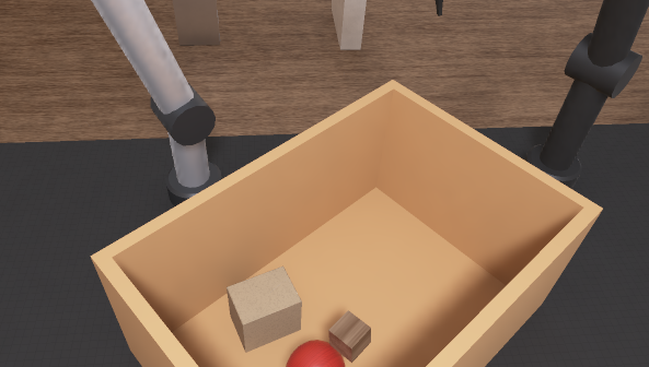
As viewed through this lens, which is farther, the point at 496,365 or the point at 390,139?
the point at 390,139

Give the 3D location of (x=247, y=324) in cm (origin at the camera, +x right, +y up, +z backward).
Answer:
(-7.6, -13.9, -54.3)

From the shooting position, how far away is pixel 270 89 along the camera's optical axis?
1.887m

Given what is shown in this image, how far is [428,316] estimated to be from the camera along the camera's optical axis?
24.64 inches

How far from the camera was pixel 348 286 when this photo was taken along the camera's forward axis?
25.42 inches

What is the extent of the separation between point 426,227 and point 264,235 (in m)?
0.219

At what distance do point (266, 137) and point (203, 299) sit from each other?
29.5 centimetres

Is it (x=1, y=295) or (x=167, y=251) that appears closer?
(x=167, y=251)

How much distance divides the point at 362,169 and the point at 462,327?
0.714ft

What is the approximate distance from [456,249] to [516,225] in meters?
0.107

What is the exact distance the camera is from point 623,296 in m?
0.663

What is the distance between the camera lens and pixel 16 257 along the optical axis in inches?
25.55

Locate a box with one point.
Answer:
(265,308)

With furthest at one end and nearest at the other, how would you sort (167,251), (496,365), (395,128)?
(395,128)
(496,365)
(167,251)

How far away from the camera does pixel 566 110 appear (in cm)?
69.3

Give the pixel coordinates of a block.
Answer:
[349, 335]

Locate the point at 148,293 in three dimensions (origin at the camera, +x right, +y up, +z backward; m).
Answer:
(-0.168, -0.104, -0.522)

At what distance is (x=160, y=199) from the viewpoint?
72.3 cm

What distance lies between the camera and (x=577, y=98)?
0.672m
